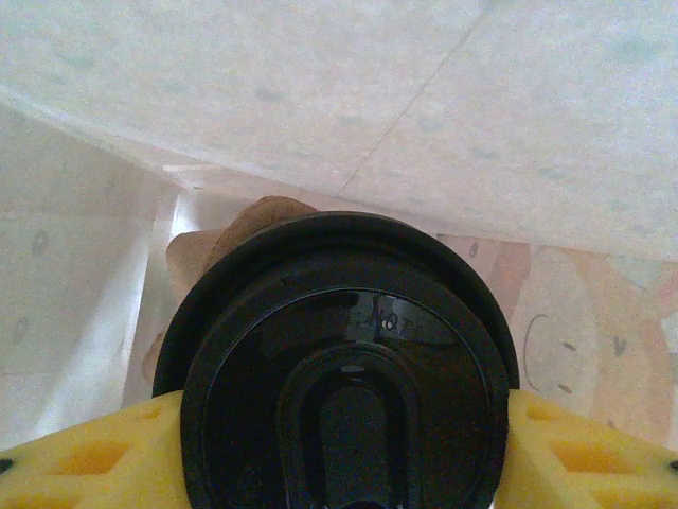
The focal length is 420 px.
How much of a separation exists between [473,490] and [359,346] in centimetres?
3.8

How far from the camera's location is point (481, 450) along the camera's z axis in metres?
0.084

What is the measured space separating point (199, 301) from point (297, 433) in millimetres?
37

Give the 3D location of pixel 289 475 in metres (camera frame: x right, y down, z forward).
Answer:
(-0.010, 0.043, 0.082)

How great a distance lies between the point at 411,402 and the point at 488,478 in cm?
2.3

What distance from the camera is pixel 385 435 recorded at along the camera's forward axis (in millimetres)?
82

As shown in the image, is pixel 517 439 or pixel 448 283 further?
pixel 448 283

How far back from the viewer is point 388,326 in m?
0.084

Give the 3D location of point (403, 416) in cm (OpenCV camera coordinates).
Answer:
(1.3, 3.1, 8.2)

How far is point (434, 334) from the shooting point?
85mm

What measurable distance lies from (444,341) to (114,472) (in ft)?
0.203

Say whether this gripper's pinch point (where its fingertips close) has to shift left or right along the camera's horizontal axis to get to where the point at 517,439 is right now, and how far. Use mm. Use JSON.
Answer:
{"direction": "right", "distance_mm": 33}

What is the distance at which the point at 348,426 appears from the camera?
8.1 cm

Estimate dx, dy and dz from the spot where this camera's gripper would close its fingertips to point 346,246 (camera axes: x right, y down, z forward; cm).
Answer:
(0.1, -3.8, 0.1)

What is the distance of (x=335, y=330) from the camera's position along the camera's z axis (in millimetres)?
83

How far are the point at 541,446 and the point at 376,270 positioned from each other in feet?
0.138

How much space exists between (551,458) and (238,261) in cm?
7.1

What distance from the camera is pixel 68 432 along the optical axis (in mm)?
73

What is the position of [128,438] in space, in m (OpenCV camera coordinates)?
(-0.036, 0.031, 0.071)

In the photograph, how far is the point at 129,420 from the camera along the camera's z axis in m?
0.078

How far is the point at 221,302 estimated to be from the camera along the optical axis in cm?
9.6

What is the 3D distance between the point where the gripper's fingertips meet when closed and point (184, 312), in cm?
4.2
